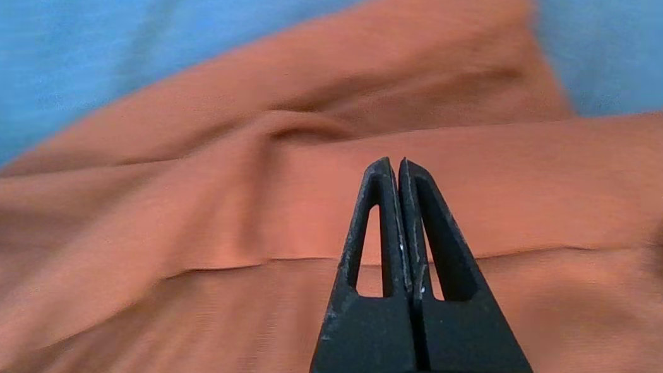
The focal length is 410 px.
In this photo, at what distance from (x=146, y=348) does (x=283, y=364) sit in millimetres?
61

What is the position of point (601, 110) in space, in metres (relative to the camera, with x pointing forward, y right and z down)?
(0.167, 0.117, -0.033)

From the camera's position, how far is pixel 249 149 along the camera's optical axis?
5.74 inches

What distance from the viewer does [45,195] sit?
174mm

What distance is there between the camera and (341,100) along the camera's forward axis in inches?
6.15

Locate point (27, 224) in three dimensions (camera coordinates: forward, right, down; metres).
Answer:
(0.179, -0.127, 0.016)

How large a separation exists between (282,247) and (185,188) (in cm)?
4.5

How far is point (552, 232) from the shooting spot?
0.467ft

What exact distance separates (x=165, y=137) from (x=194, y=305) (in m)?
0.076

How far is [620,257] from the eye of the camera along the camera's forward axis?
0.536 feet

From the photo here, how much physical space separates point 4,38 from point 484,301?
0.224 meters

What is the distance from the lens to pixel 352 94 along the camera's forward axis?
15.6cm

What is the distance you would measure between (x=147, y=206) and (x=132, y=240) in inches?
0.53

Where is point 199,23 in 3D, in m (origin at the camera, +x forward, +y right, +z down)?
(0.165, -0.052, -0.065)

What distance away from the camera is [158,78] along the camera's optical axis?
0.170 metres

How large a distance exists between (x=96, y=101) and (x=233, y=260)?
0.291ft

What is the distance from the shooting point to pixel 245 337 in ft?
0.599

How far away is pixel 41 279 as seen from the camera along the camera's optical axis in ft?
0.505
